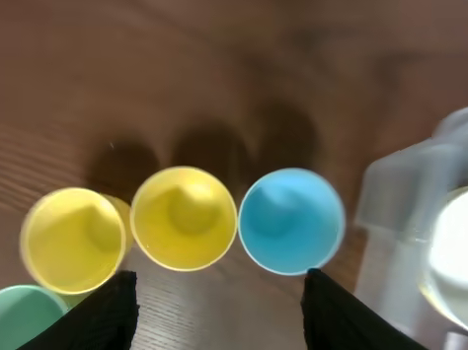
The remaining forward travel before the fingers are even with the green cup located at 18,312 is 11.5 cm.
To aim the arm at the green cup located at 18,312, jog it 16.1 cm left and 14.7 cm down.
For the fingers to line up with the yellow cup located at 183,205, the hand should shift 2.9 cm left.
